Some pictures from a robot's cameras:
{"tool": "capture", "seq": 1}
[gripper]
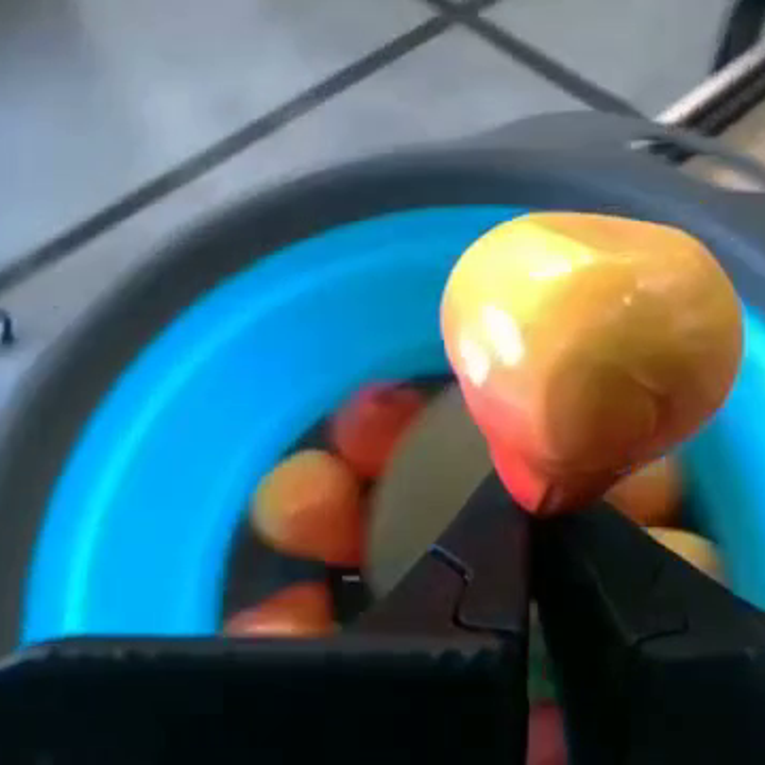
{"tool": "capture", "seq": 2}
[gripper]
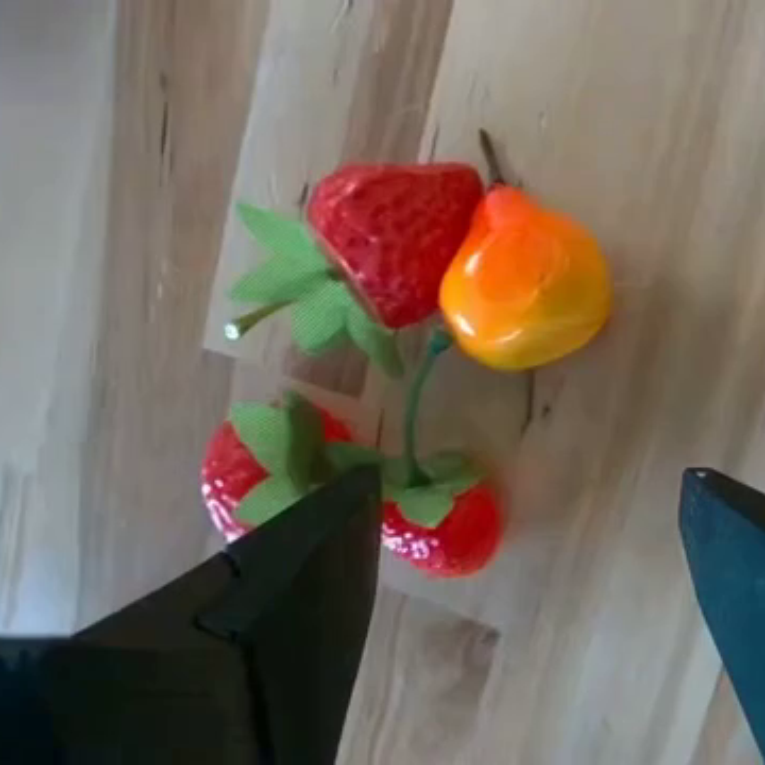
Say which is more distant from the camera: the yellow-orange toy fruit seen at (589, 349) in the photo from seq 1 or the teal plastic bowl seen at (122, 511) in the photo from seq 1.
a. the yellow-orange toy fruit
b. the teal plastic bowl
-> b
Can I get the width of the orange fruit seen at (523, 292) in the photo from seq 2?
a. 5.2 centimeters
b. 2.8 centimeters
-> b
